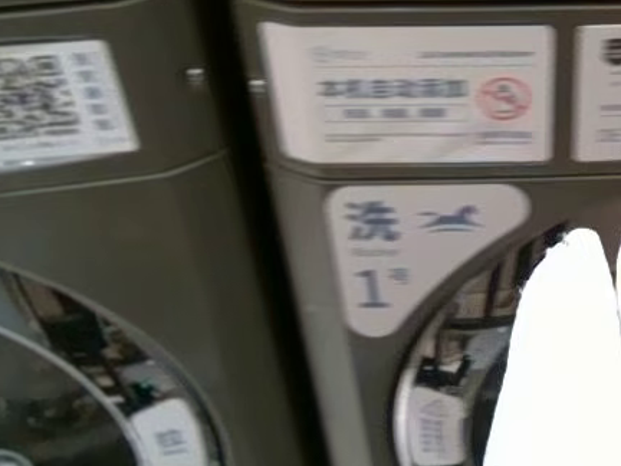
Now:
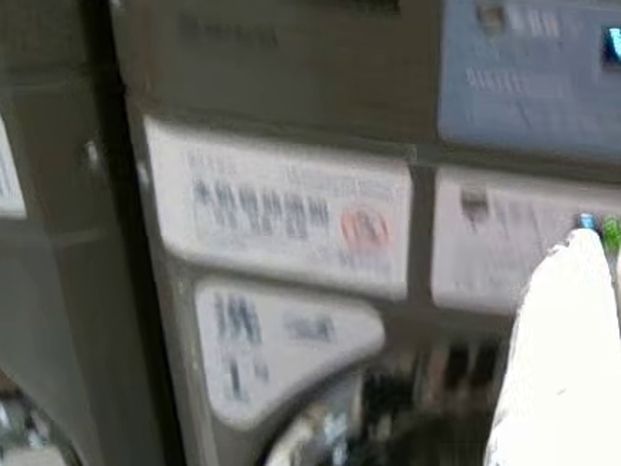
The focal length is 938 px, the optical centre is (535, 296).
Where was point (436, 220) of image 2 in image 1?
[578, 75]
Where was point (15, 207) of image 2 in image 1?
[126, 141]
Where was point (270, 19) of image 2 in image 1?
out of view
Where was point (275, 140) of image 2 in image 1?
[406, 14]
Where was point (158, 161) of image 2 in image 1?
[279, 65]
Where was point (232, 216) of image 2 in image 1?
[362, 110]
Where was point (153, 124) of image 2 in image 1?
[270, 24]
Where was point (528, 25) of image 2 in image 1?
out of view
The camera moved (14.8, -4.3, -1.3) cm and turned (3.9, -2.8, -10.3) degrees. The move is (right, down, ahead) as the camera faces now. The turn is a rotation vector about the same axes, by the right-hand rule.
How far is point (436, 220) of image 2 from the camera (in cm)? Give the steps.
Same point in image 1: (578, 75)
Lens distortion: small
Without the rotation = (578, 75) rotated by (-3.9, 2.8, 10.3) degrees = (656, 155)
Parallax in x = 656 − 436 = 220 px
Pixels from centre = 656 − 535 = 121 px
Depth = (focal length × move right − pixels from centre × move ahead) ÷ parallax = (938 × 14.8 − 121 × (-1.3)) ÷ 220 = (13882.4 − (-157.3)) ÷ 220 = 14039.7 ÷ 220 = 63.8 cm
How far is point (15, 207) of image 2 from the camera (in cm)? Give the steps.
Same point in image 1: (126, 141)
Lens distortion: small
Without the rotation = (126, 141) rotated by (-3.9, 2.8, 10.3) degrees = (211, 144)
Parallax in x = 211 − 15 = 196 px
Pixels from centre = 211 − 535 = -324 px
Depth = (focal length × move right − pixels from centre × move ahead) ÷ parallax = (938 × 14.8 − (-324) × (-1.3)) ÷ 196 = (13882.4 − 421.2) ÷ 196 = 13461.2 ÷ 196 = 68.7 cm
